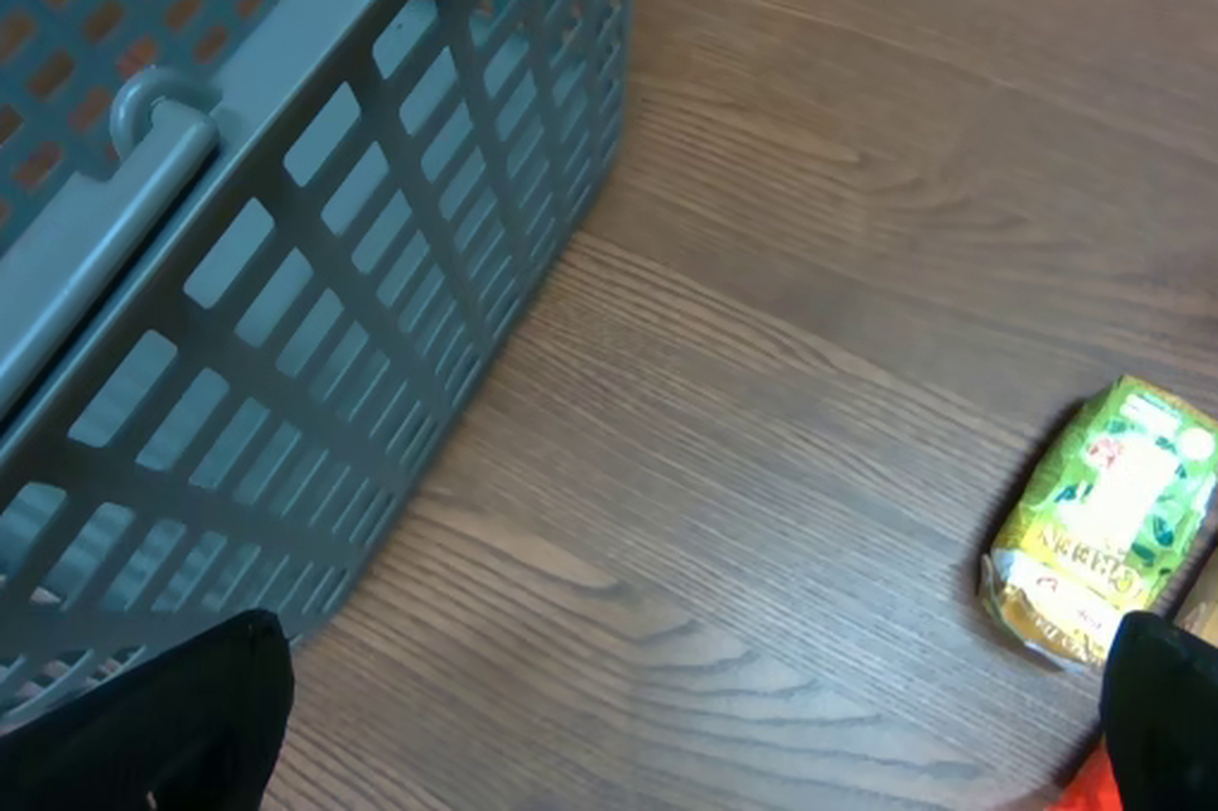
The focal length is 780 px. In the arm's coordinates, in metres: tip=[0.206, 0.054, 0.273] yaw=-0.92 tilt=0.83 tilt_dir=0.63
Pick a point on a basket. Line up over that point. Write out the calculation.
Basket: at (276, 264)
Where the gripper would land: (663, 679)
Gap right in the image ≈ -0.102 m
Gap up in the image ≈ 0.097 m
Image right, in the arm's axes = (cos(yaw), sin(yaw)) = (cos(-0.92), sin(-0.92)) = (0.606, -0.796)
Image up, in the arm's axes = (-sin(yaw), cos(yaw)) = (0.796, 0.606)
Move = gap right * image right + gap up * image up = -0.102 * (0.606, -0.796) + 0.097 * (0.796, 0.606) = (0.015, 0.140) m
Goal = tip + move = (0.206, 0.054) + (0.015, 0.140) = (0.221, 0.194) m
Distance to move = sqrt(0.015^2 + 0.140^2) = 0.141 m
Lined up already (within 0.02 m)? 0.141 >= 0.02, so no
